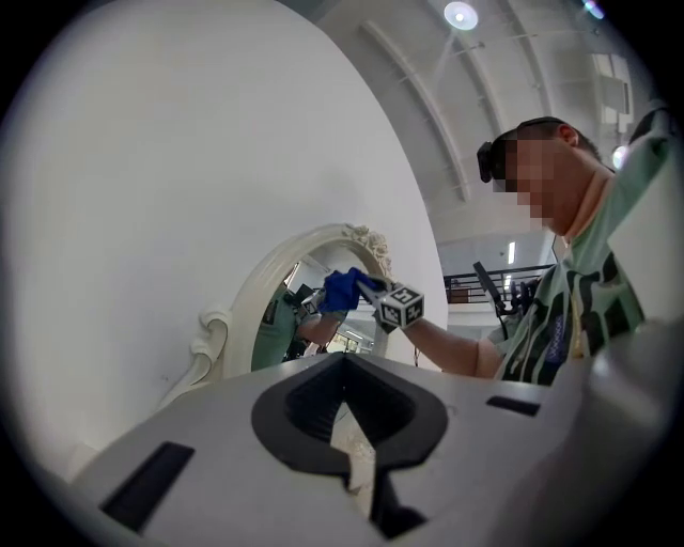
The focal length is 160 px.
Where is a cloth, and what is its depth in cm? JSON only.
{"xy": [343, 293], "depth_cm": 43.5}
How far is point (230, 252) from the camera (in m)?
0.28
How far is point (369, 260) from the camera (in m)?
0.57
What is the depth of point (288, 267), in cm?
32.1
